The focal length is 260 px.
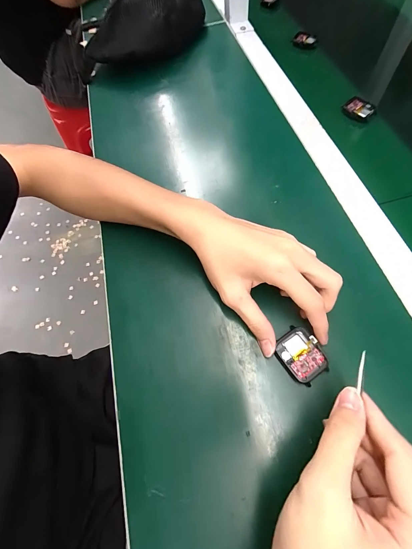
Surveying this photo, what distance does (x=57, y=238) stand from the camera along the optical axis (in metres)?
1.284

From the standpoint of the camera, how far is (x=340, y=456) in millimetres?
170

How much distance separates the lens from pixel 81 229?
4.248 ft

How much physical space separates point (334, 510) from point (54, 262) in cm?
132.6

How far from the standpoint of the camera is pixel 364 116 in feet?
1.199

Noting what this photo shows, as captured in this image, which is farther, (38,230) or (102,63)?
(38,230)

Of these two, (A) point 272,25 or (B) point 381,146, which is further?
(B) point 381,146

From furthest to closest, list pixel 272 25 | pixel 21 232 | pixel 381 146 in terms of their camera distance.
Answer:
1. pixel 21 232
2. pixel 381 146
3. pixel 272 25

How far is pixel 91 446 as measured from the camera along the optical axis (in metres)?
0.414

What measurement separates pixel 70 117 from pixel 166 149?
877 millimetres

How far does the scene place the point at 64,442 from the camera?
39.5 centimetres

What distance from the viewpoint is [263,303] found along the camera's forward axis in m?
0.280

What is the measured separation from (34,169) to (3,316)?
1.109 meters

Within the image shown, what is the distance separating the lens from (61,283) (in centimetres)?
116.9

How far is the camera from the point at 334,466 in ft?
0.550

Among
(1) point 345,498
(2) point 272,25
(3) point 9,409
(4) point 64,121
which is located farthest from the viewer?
(4) point 64,121

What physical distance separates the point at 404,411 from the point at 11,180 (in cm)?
48.3

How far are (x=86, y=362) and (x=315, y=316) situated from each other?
0.396 metres

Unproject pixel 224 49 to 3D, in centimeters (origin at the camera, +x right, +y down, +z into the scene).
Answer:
(3.8, -44.5, 48.8)

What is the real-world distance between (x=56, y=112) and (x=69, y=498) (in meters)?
1.191

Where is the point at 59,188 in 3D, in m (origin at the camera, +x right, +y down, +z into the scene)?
(-0.172, -0.103, 0.313)

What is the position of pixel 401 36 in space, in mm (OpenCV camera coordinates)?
(488, -596, 595)

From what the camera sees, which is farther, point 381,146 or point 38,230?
point 38,230
